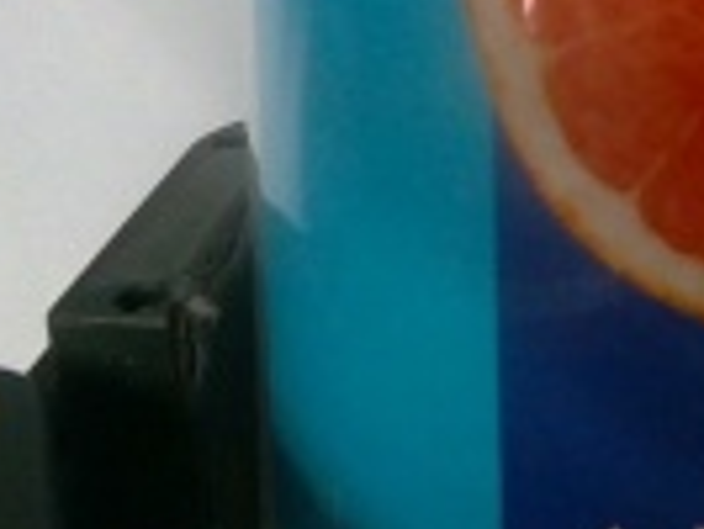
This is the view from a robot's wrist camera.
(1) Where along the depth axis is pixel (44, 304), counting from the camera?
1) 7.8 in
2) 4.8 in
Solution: 1) 7.8 in
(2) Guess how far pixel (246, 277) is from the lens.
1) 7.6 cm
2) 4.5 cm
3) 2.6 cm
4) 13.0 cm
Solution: 1) 7.6 cm
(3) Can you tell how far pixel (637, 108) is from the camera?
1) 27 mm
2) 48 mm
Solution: 2) 48 mm
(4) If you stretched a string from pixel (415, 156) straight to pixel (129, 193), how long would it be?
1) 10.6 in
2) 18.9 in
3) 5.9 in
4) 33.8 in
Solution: 3) 5.9 in
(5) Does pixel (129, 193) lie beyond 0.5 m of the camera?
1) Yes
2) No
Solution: 2) No
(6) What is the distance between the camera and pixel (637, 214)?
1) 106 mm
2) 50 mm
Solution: 2) 50 mm
